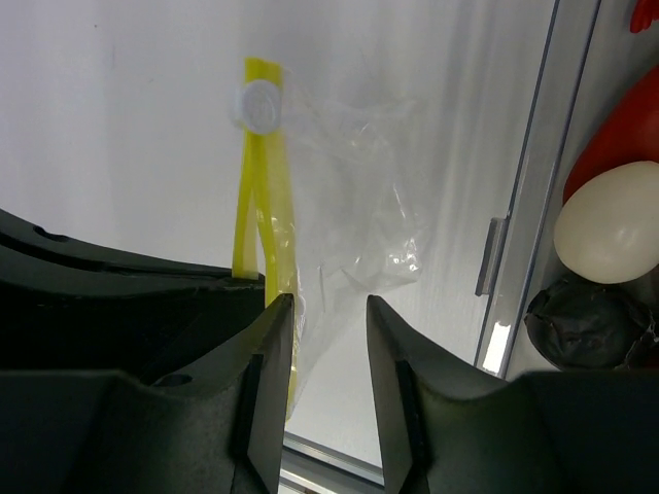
Camera-to-pixel (534, 85) range, in cm? -> 22.6 centimetres
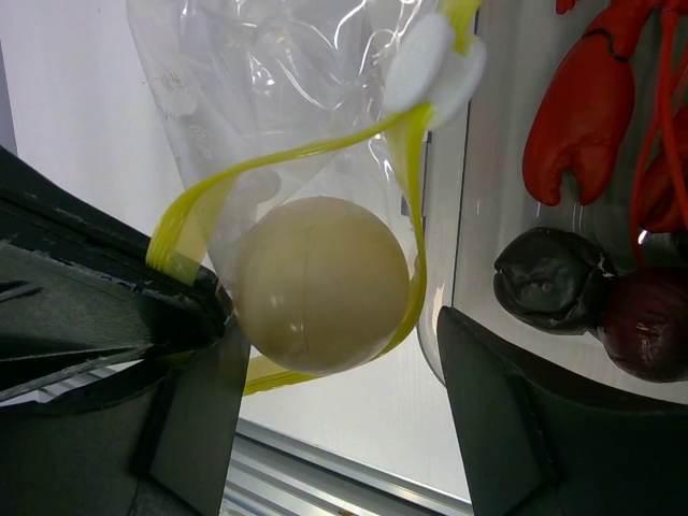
Camera-to-pixel (198, 253) range, in cm? -> 8.9 centimetres
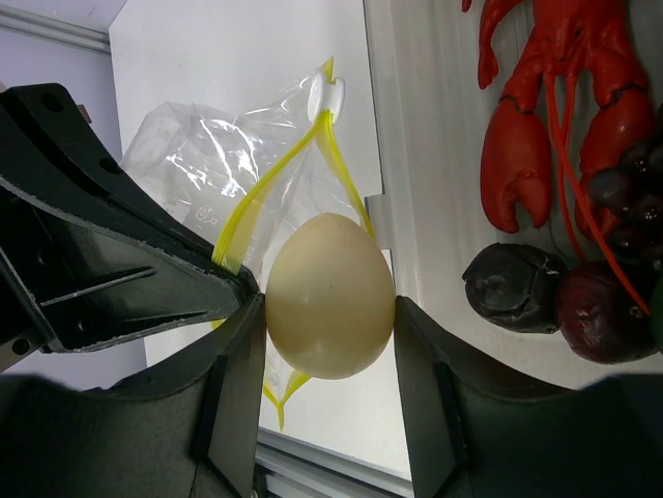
Camera-to-pixel (621, 153) range, in cm? -> 20.8 centimetres
